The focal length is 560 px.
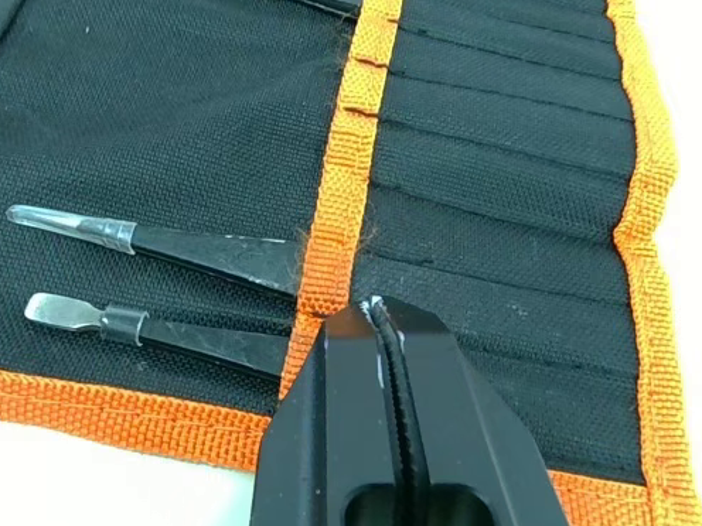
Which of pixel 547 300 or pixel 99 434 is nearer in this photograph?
pixel 99 434

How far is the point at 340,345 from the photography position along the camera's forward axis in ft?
0.239

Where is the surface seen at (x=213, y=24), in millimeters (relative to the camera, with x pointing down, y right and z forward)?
(-59, -34, 138)

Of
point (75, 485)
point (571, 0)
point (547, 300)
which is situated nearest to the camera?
point (75, 485)

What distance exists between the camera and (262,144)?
0.388 feet

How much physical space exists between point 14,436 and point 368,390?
6.0 centimetres

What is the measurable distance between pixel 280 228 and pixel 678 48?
11.6 cm

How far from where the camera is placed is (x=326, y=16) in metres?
0.140

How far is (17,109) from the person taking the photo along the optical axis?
11.9cm

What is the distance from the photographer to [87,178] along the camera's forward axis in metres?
0.109

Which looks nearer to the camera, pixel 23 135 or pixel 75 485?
pixel 75 485

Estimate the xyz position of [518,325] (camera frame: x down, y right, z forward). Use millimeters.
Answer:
(12, 32, 108)

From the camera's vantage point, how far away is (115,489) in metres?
0.086

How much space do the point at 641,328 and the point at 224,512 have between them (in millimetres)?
81

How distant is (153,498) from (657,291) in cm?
9.9

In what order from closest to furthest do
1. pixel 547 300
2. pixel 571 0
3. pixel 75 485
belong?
pixel 75 485 → pixel 547 300 → pixel 571 0

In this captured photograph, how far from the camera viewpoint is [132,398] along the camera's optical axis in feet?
0.299

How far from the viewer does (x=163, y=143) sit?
0.379 ft

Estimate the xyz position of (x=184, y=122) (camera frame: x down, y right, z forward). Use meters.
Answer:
(-0.031, -0.036, 0.120)

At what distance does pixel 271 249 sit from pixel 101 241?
3.2cm

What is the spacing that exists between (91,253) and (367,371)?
0.063 metres

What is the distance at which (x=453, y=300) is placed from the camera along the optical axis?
107 mm
